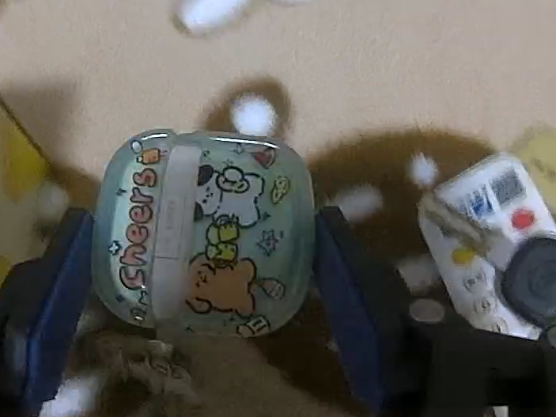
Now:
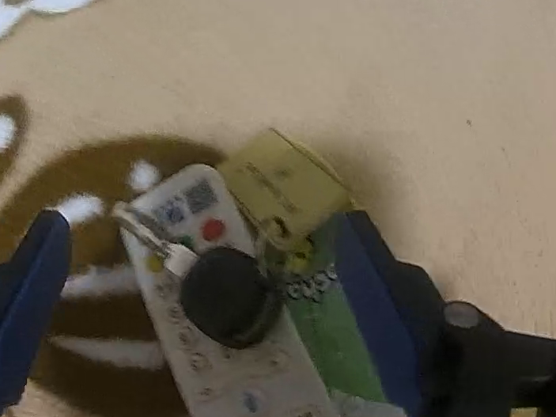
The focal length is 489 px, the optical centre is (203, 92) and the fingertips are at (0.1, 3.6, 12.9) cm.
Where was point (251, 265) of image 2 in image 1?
out of view
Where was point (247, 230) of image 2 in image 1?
[552, 219]
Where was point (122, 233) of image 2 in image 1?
[422, 226]
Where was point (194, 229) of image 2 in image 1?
[503, 220]
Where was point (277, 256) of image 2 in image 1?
out of view
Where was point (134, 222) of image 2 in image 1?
[443, 214]
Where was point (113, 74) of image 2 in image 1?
[374, 64]
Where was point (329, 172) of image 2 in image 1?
out of view
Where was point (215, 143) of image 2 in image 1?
[486, 139]
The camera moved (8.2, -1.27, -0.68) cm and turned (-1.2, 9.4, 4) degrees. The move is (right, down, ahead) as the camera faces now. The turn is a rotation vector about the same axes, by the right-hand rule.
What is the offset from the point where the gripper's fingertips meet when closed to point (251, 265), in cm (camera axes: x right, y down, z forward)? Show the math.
Match in image 1: out of view, so can't triangulate
Depth ≈ 13.9 cm
Right of the camera ≈ 1.4 cm
Down from the camera ≈ 5.2 cm
From the fingertips = (right, down, depth) - fingertips = (1.4, 5.2, 13.9) - (0.1, 3.6, 12.9) = (1.3, 1.6, 1.0) cm
Between the fingers? maybe
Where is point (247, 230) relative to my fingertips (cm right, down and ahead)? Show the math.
Match in image 1: (552, 219)
Lens distortion: too large to triangulate
Depth ≈ 15.2 cm
Right of the camera = (x - centre x) * depth / focal length = (247 - 203) * 15.2 / 489 = 1.4 cm
Down from the camera = (y - centre y) * depth / focal length = (230 - 92) * 15.2 / 489 = 4.3 cm
From the fingertips = (right, down, depth) - fingertips = (1.4, 4.3, 15.2) - (0.1, 3.6, 12.9) = (1.3, 0.7, 2.3) cm
Between the fingers? no
